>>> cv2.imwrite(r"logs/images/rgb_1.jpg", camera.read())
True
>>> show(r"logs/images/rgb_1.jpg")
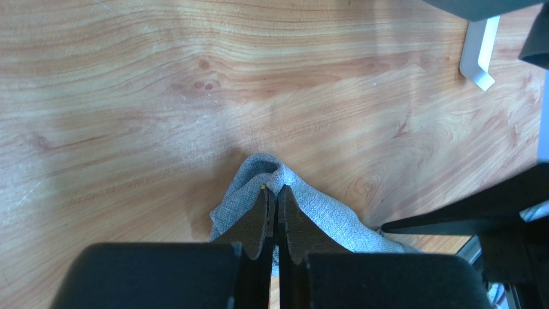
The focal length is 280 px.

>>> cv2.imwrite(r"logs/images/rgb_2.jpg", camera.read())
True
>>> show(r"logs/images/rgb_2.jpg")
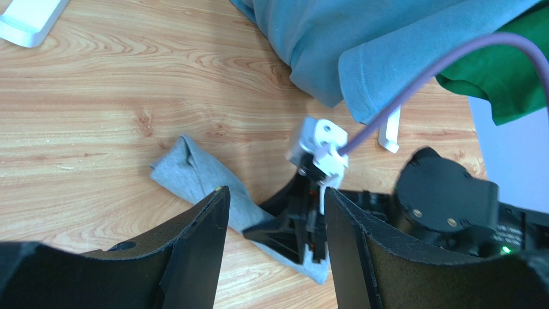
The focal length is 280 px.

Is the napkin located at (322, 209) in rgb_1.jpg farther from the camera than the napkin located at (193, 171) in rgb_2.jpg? No
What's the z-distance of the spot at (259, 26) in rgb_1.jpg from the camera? ~16.1 cm
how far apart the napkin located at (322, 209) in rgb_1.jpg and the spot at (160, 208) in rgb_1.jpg ~9.5 cm
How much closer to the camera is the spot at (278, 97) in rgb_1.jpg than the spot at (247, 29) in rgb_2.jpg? 25.3 cm
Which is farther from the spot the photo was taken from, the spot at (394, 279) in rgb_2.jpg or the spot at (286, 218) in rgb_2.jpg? The spot at (286, 218) in rgb_2.jpg
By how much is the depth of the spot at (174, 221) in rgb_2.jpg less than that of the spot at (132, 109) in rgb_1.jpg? 3.5 cm
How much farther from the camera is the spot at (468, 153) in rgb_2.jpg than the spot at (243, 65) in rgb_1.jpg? 51.5 cm
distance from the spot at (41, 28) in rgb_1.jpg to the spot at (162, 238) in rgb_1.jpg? ~10.3 cm
